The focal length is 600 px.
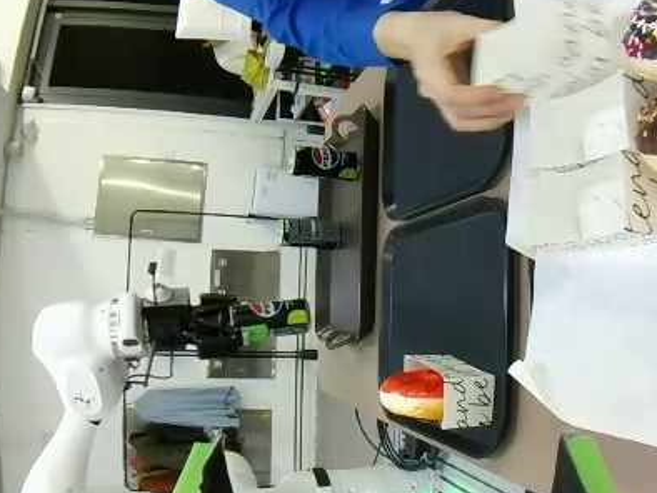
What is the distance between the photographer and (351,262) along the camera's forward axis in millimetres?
1008

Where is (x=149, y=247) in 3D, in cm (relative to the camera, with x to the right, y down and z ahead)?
(-131.1, -0.3, 428.6)

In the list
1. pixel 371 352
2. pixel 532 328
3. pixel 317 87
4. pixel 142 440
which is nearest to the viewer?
pixel 532 328

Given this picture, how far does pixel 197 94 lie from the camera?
4476 mm

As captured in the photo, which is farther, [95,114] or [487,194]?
[95,114]

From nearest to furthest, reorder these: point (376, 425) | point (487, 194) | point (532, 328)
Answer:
point (532, 328), point (487, 194), point (376, 425)

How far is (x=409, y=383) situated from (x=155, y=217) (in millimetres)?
3978

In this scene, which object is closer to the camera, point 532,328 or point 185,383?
point 532,328

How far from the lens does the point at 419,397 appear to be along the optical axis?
57.3cm

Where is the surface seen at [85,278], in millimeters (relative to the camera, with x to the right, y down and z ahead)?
(-1774, 218, 4166)

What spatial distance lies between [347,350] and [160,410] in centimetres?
352.2

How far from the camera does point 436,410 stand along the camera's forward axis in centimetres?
56.3

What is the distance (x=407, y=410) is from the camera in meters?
0.588

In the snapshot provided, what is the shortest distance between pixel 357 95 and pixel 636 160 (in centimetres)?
77.2

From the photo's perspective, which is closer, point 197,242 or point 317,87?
point 317,87

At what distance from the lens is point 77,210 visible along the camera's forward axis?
165.14 inches

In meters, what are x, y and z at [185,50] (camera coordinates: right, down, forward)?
(-1.127, -1.531, 4.479)

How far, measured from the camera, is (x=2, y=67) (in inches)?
149.84

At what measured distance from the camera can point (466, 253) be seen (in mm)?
641

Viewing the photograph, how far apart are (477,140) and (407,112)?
213 mm

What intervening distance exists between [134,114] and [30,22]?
1.140 m

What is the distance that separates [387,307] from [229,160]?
377.7cm

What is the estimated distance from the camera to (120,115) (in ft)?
14.192
